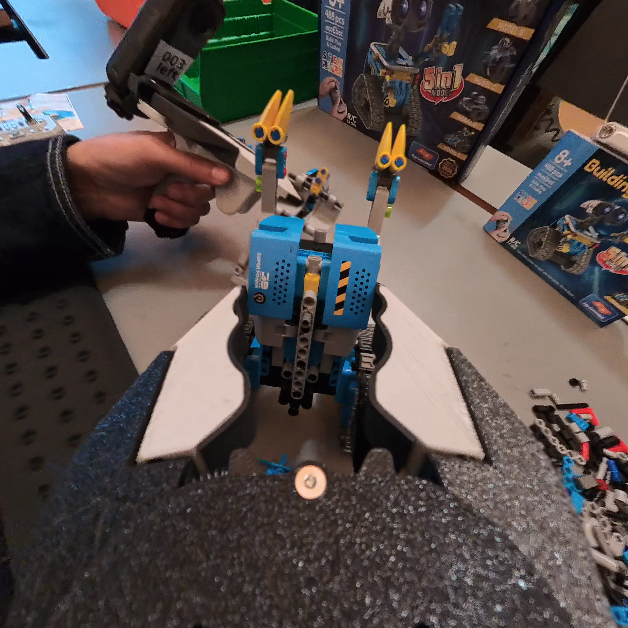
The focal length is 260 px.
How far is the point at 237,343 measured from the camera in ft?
0.320

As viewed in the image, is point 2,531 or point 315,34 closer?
point 2,531

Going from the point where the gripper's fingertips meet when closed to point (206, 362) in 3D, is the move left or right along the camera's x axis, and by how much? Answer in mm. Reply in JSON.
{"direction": "left", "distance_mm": 34}

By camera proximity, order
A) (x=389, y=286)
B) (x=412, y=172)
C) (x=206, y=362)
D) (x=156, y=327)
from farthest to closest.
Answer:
(x=412, y=172)
(x=389, y=286)
(x=156, y=327)
(x=206, y=362)

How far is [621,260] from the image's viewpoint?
0.278m

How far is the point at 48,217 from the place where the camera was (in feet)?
0.732

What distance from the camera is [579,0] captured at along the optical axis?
1081mm

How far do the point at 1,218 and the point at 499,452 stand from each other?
35.2cm

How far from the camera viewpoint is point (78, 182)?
23.2 cm

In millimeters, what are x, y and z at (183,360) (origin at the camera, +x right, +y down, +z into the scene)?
(-42, 15, 85)

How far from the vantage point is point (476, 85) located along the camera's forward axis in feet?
1.088

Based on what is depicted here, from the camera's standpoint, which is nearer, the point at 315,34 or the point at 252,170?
the point at 252,170

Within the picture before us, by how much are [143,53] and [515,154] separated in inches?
92.59

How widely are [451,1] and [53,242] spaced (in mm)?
492

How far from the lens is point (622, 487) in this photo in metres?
0.220

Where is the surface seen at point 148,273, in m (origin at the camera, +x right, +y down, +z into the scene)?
(-0.187, -0.046, 0.297)

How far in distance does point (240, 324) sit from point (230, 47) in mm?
501

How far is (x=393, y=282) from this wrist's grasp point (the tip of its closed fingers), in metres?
0.195

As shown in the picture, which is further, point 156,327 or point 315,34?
point 315,34

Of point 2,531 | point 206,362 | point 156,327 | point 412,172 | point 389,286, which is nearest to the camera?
point 206,362

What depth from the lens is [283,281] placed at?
13.2cm

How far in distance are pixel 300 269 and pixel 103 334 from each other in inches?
8.48

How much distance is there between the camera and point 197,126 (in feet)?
0.676

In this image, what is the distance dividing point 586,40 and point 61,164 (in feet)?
1.693

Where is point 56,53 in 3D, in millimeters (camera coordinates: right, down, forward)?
(-550, -555, 562)

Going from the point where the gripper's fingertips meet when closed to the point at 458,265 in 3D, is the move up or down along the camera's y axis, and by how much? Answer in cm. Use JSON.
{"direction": "up", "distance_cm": 4.8}

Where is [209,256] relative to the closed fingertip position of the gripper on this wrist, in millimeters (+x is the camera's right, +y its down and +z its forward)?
(-125, -54, 165)
